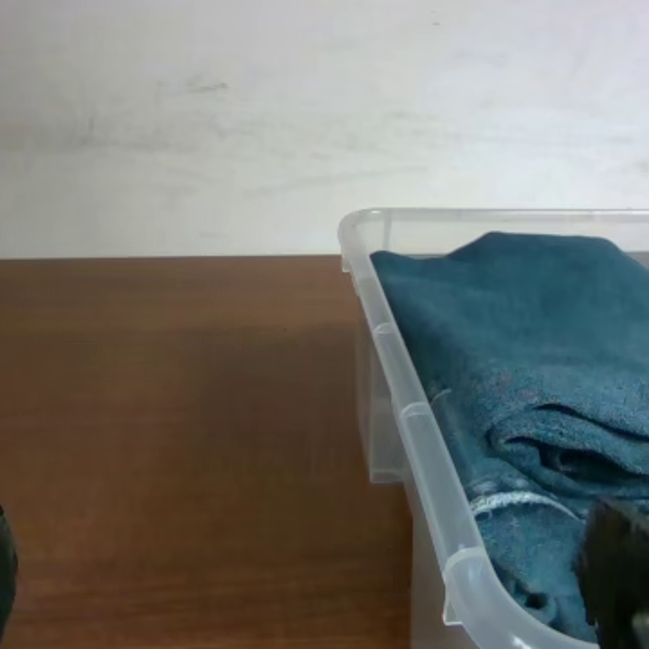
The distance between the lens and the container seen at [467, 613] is 13.0 centimeters.
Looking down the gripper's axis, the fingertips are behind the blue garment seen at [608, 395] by 8.5 centimeters.
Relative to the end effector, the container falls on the right.
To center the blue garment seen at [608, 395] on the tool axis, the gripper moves 9.7 centimeters right and 2.8 centimeters down.
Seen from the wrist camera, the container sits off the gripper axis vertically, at 4.3 centimeters down.
